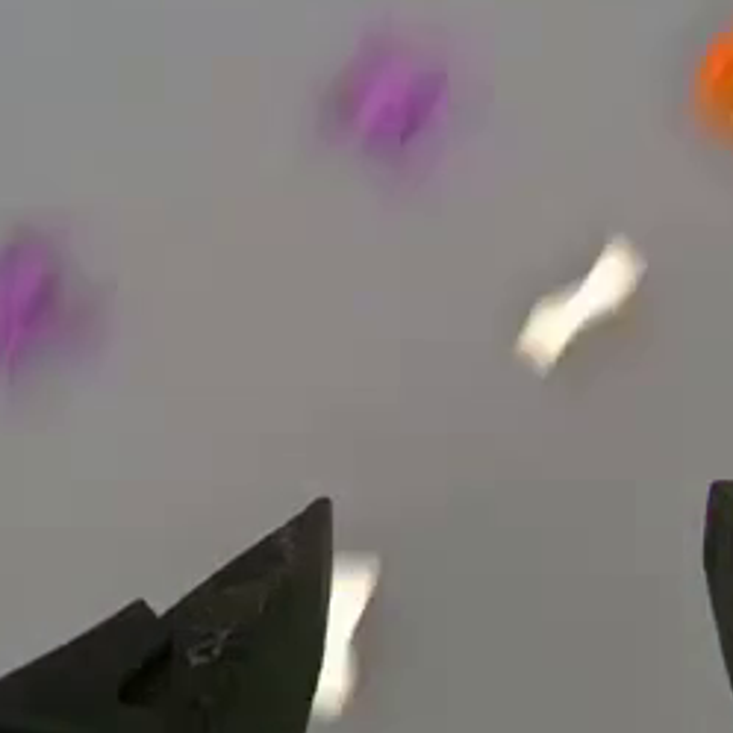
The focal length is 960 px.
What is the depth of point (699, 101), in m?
0.200
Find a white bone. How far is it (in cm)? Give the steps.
Position in the image: (587, 304)
Opposite edges: (523, 354), (638, 253)
Size in the image = √((638 - 523)² + (354 - 253)²) = 153 px
Real size ≈ 3.2 cm
Distance = focal length × real size / size in the image = 960 × 3.2 / 153 = 20.1 cm
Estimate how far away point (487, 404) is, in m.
0.191
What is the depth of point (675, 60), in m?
0.202
